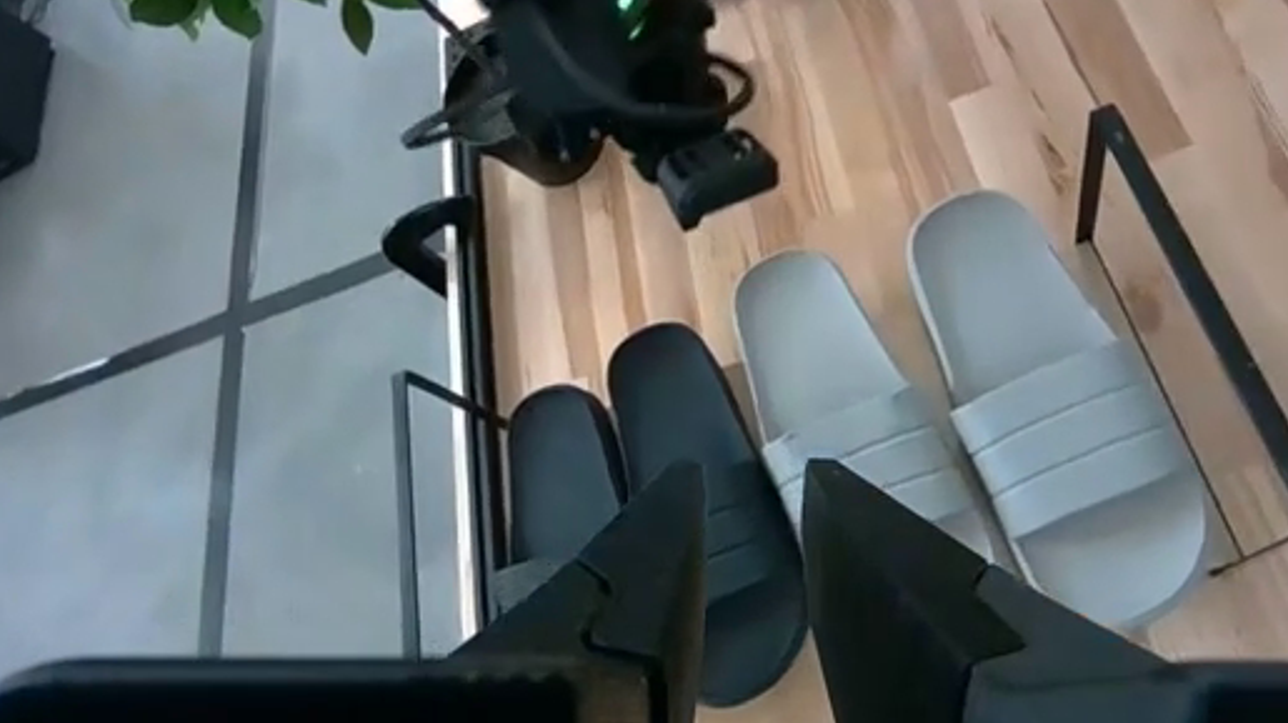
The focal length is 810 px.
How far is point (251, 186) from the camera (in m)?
2.43
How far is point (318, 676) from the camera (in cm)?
3.4
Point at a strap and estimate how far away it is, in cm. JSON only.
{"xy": [874, 436], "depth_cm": 44.5}
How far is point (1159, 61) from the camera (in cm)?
57.2
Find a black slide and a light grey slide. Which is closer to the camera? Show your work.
Black slide: pixel (679, 424), depth ≈ 52.4 cm
Light grey slide: pixel (1069, 431), depth ≈ 40.3 cm
Comparison: 40.3 < 52.4
Closer: light grey slide
